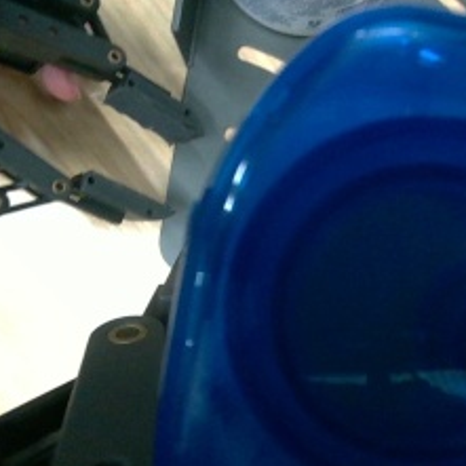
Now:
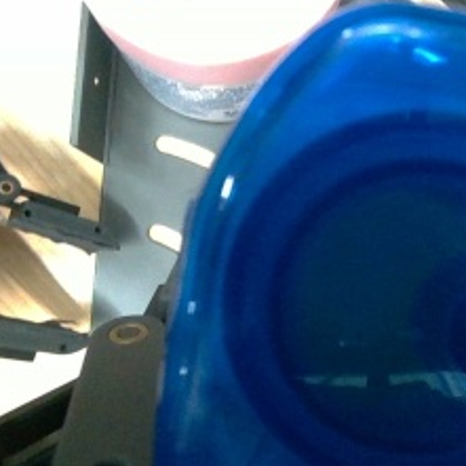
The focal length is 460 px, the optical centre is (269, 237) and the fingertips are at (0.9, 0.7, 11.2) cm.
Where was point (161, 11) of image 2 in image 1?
out of view
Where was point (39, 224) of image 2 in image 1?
[136, 98]
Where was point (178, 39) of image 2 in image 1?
out of view
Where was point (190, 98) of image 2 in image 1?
[280, 0]
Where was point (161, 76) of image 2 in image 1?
out of view
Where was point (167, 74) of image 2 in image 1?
out of view
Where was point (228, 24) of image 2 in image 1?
out of view
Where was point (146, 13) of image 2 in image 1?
out of view
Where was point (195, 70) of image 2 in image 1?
out of view
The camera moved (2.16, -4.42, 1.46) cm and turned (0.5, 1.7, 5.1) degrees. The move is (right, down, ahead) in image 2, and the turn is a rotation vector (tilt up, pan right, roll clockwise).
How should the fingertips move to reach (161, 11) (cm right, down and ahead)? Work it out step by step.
In image 1: out of view, so can't triangulate
Estimated depth ≈ 14.2 cm
Right of the camera = (x − centre x) × depth / focal length = (161 − 269) × 14.2 / 460 = -3.3 cm
Down from the camera = (y − centre y) × depth / focal length = (11 − 237) × 14.2 / 460 = -7.0 cm
Offset = (right, down, depth) − fingertips = (-3.3, -7.0, 14.2) − (0.9, 0.7, 11.2) = (-4.2, -7.7, 3.0) cm
Would closing now pinch that exact spot? no
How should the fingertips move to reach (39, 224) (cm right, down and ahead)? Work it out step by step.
In image 1: (136, 98)
Lens distortion: small
Corrected for the turn = (136, 98) rotated by (-0.5, -1.7, -5.1) degrees = (110, 114)
Shift in y = 114 − 224 = -110 px
Pixels from centre = 114 − 237 = -123 px
Depth = (focal length × move down − pixels from centre × move ahead) / shift = (460 × (-4.42) − (-123) × 1.46) / (-110) = (-2033.2 − (-179.58)) / (-110) = -1853.62 / (-110) = 16.9 cm
Right of the camera = (x − centre x) × depth / focal length = (39 − 269) × 16.9 / 460 = -8.4 cm
Down from the camera = (y − centre y) × depth / focal length = (224 − 237) × 16.9 / 460 = -0.5 cm
Offset = (right, down, depth) − fingertips = (-8.4, -0.5, 16.9) − (0.9, 0.7, 11.2) = (-9.3, -1.2, 5.7) cm
Would closing now pinch that exact spot? no
